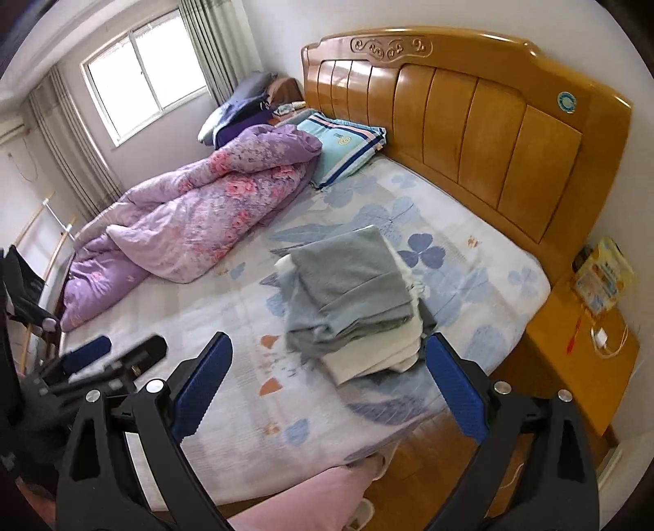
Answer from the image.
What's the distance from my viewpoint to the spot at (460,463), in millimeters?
605
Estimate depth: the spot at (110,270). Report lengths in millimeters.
841
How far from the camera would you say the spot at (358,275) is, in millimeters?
471
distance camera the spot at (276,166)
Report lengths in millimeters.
876
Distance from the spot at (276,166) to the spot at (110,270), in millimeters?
878
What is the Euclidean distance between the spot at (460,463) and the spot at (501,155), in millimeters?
1012
